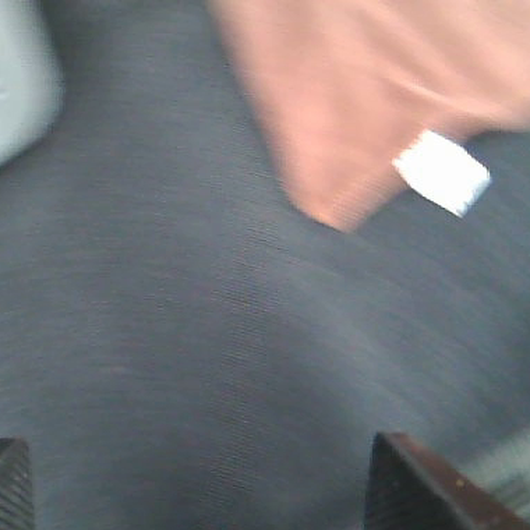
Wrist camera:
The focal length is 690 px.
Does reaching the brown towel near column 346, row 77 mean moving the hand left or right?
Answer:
right
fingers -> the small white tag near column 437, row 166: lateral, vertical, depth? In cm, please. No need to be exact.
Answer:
12 to the right, 1 up, 24 forward
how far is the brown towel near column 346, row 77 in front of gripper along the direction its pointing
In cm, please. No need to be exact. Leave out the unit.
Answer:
27
